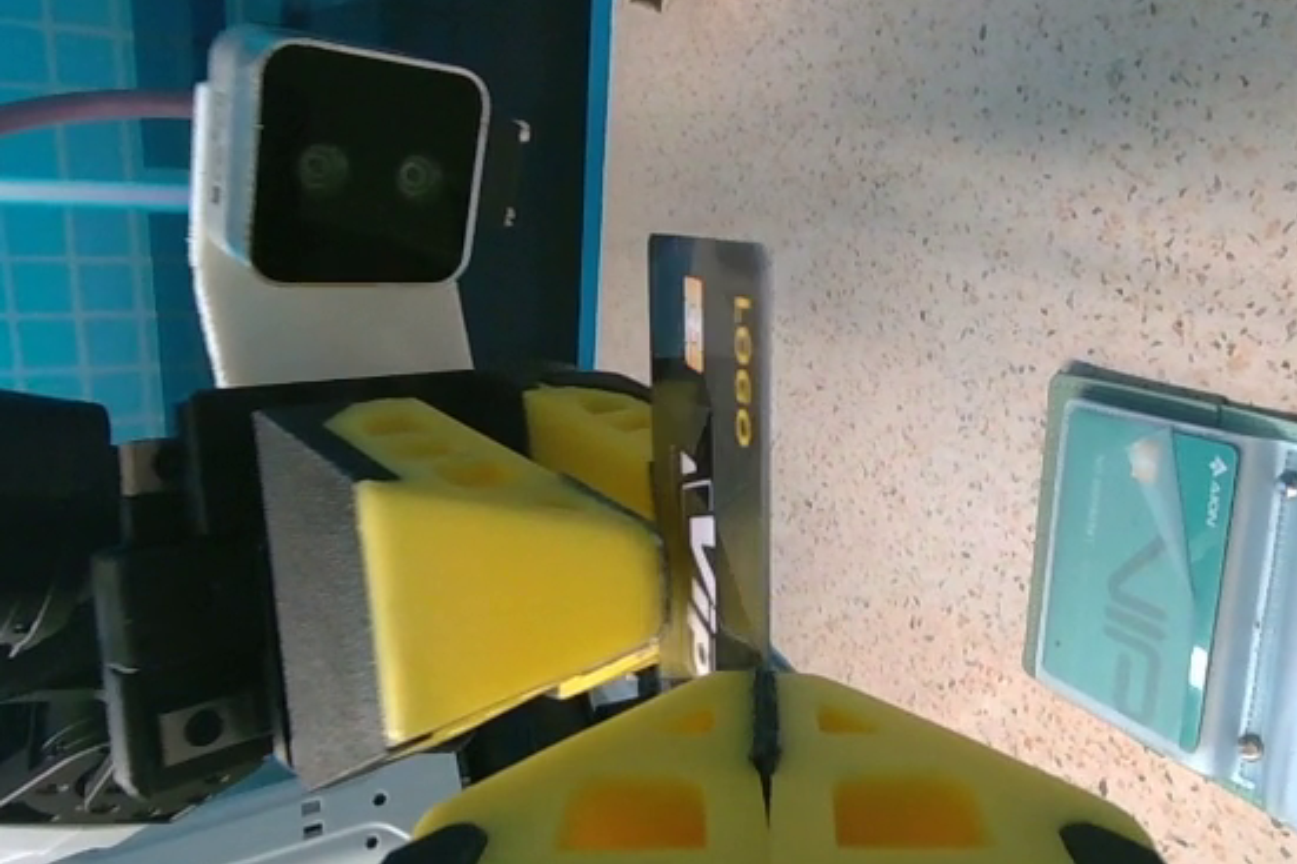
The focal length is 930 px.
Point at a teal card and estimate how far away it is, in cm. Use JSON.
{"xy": [1142, 486], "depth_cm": 26.0}
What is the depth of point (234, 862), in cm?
39.2
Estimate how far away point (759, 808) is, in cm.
6.5
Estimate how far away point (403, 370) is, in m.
0.188
